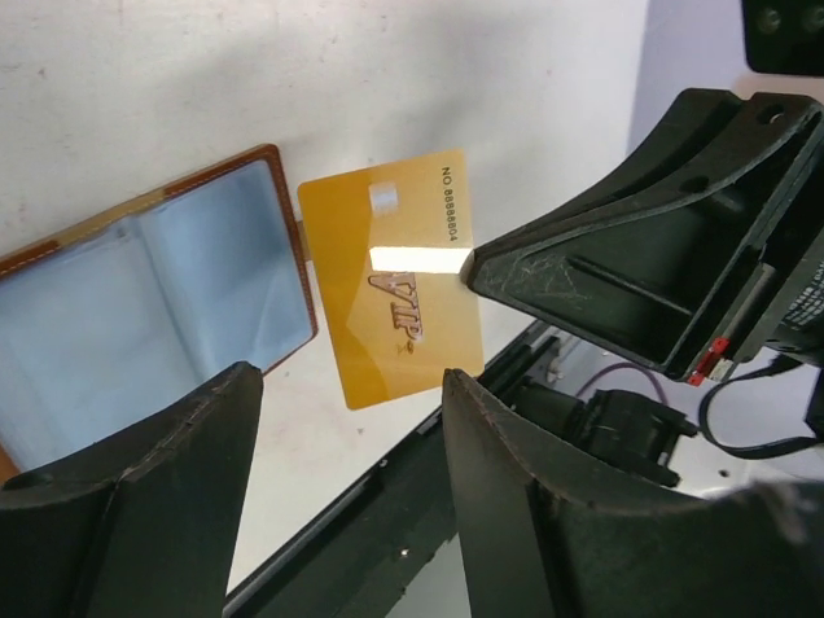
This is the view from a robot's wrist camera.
For the tan-gold credit card versus the wallet in the camera frame, the vertical direction is up.
Which way the wallet moves to reach the tan-gold credit card, left or right in the image: right.
